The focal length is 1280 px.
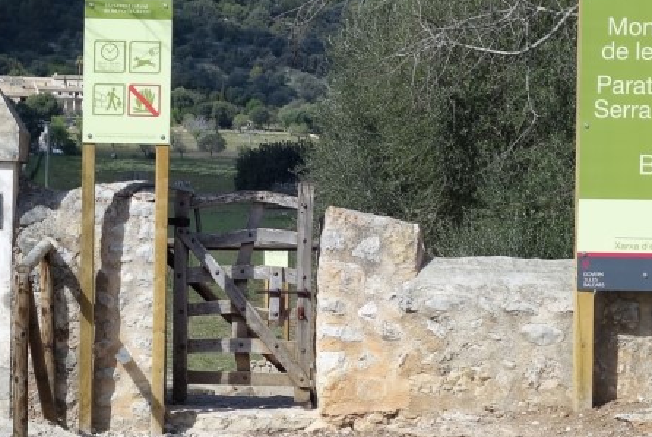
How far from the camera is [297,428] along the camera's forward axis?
7.83 meters

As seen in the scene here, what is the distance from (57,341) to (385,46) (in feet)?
42.7

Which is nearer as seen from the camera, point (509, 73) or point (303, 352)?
point (303, 352)

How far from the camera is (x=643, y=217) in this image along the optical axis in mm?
7625

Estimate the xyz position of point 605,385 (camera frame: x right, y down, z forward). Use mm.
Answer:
(1705, 1015, 7756)

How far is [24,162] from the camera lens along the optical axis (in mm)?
7676

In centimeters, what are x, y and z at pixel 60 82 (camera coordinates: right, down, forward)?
(-965, -495, 4663)

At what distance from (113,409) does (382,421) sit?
1.62m

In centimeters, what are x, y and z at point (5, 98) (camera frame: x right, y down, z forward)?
(-187, -70, 748)

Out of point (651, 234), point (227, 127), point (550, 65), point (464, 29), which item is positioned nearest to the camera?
point (651, 234)

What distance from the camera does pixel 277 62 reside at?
5995cm

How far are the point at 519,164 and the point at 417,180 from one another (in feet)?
6.70

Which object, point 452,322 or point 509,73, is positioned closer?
point 452,322

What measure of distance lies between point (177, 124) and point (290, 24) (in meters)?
49.9

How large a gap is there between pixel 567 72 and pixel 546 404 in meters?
10.4

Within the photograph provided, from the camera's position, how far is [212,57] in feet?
197

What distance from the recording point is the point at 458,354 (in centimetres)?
768

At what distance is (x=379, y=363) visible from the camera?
304 inches

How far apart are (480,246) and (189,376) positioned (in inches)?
379

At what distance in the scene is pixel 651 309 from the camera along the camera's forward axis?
775 centimetres

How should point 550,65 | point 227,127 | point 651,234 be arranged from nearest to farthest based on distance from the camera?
1. point 651,234
2. point 550,65
3. point 227,127

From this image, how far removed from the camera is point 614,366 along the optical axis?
25.5 ft

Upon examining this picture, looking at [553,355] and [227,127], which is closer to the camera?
[553,355]
